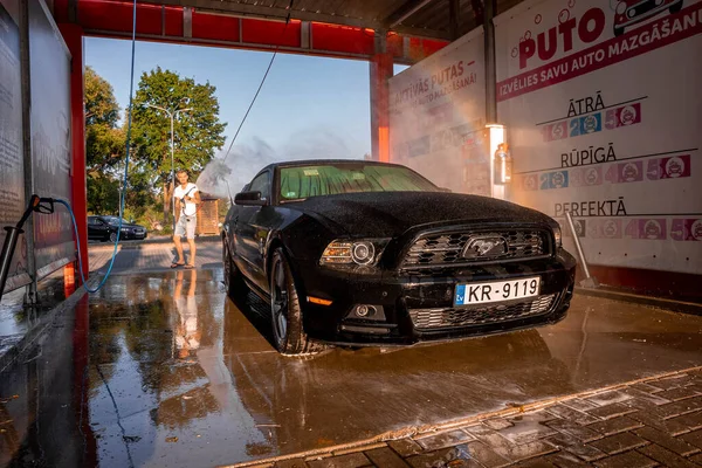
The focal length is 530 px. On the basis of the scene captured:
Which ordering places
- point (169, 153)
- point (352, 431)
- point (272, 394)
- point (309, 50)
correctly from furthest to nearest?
point (169, 153) > point (309, 50) > point (272, 394) > point (352, 431)

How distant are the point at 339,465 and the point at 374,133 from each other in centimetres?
928

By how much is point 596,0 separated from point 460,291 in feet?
15.2

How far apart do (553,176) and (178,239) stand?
235 inches

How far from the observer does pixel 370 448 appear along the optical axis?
2.18 meters

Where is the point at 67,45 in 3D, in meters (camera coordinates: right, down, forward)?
(-4.48, -2.98, 8.38)

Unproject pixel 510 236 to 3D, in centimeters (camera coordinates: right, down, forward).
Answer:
(96, 2, 318)

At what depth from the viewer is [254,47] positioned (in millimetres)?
9867

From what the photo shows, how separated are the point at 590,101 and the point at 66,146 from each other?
702 cm

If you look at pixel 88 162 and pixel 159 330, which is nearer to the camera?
pixel 159 330

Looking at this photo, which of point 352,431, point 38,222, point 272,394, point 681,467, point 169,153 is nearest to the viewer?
point 681,467

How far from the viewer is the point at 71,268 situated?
7801 millimetres

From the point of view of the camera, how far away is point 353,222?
3.10 meters

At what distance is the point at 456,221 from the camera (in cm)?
304

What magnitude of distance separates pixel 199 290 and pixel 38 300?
5.80 ft

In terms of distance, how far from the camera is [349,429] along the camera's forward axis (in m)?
2.35

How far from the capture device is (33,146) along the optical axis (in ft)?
17.6

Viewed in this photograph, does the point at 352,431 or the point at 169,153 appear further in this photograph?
the point at 169,153

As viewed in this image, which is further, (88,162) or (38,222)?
(88,162)

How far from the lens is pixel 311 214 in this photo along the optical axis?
11.3 feet

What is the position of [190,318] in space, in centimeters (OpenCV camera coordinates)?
(-149, 79, 492)

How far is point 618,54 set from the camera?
5.61 meters

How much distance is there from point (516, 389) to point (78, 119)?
809 cm
